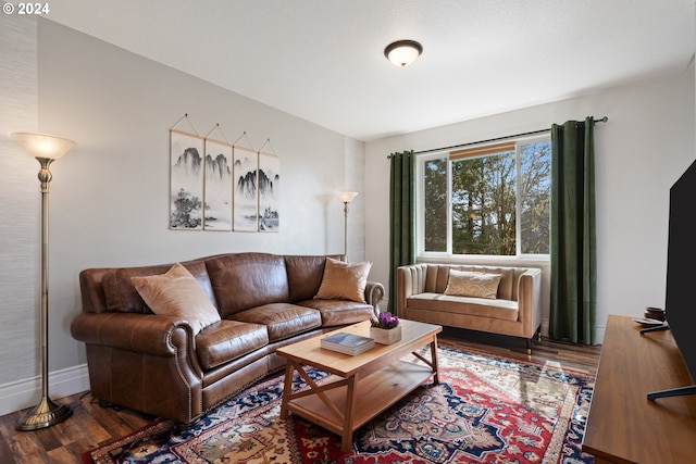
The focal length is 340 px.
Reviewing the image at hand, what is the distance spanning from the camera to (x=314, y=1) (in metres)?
2.20

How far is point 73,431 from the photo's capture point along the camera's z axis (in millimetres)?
1945

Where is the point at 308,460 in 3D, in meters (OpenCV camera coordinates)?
(-0.20, 1.13, 1.67)

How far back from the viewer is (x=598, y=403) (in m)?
1.15

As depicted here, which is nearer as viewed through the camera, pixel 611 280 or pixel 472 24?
pixel 472 24

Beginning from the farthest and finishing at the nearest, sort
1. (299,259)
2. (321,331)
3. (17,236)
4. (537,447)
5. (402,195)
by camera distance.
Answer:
(402,195) → (299,259) → (321,331) → (17,236) → (537,447)

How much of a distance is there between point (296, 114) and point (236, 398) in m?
3.23

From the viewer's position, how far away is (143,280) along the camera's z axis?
7.60 feet

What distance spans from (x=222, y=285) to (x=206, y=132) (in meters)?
1.51

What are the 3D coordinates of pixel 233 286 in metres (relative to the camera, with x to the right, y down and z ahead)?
(-1.03, 0.49, 3.03)

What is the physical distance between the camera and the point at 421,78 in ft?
10.6

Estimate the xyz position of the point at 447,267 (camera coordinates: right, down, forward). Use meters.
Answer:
(1.26, 0.45, 4.28)

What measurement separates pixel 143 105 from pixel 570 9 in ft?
10.8

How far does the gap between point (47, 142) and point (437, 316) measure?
3588 mm

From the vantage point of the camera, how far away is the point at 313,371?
2818 mm

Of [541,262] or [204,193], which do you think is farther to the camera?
[541,262]

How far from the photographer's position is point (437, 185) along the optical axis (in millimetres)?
4820

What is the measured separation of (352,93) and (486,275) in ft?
8.15

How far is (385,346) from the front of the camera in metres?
2.14

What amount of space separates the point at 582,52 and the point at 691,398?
2.71 meters

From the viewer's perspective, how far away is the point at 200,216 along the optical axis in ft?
10.6

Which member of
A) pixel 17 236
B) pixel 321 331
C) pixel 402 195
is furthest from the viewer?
pixel 402 195

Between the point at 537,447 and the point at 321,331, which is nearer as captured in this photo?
the point at 537,447
